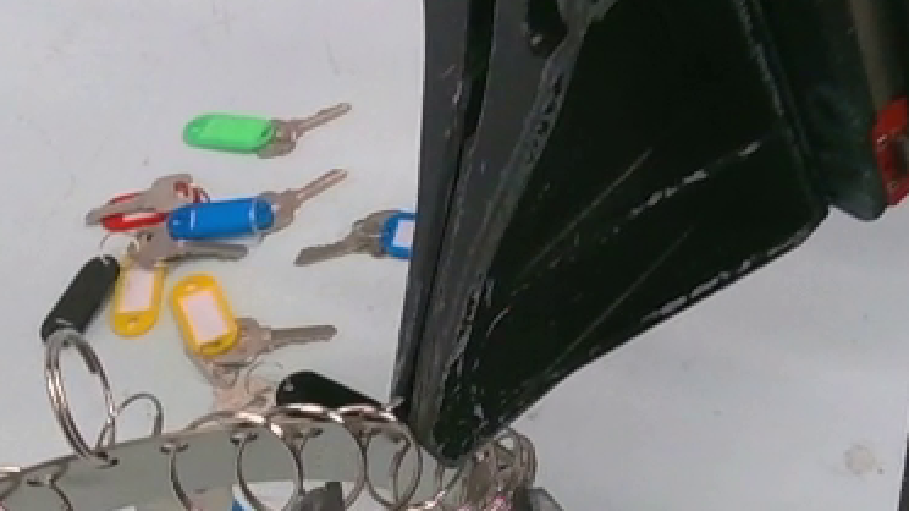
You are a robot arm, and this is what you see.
<question>Of the gripper's left or right sides in the wrist camera view, which one lacks the yellow-tagged key at (201, 311)?
1. left
2. right</question>
<answer>2</answer>
<question>Which side of the black-tagged key at (81, 299), left or right in the camera view, faces away from the green-tagged key at (223, 133)?
1. left
2. right</question>
<answer>1</answer>
<question>To put the green-tagged key at (223, 133) on the opposite side of the black-tagged key at (81, 299) in the camera's view, should it be moved left or right?
1. left
2. right</question>
<answer>1</answer>
<question>If the picture were flipped upside down, would the green-tagged key at (223, 133) be below the blue key at (250, 213)?
1. yes
2. no</question>
<answer>1</answer>
<question>In the picture, is moving to the yellow-tagged key at (201, 311) from the centre a move towards or away from the right edge?
1. towards
2. away from</question>
<answer>2</answer>
